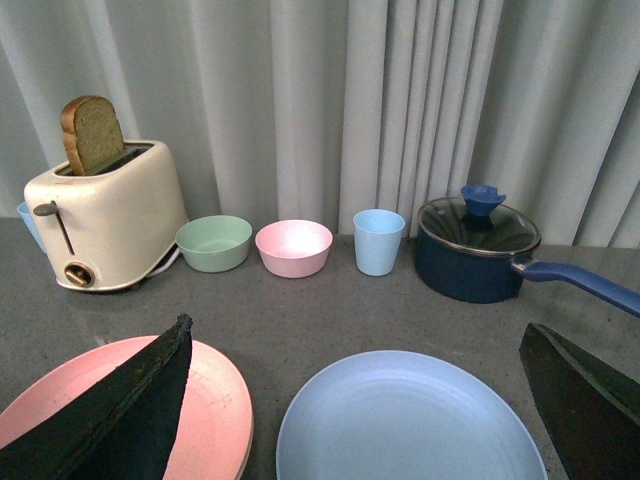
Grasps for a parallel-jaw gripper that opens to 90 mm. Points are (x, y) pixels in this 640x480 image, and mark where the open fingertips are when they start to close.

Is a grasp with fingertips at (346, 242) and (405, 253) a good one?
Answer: Yes

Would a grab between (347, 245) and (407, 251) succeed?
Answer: Yes

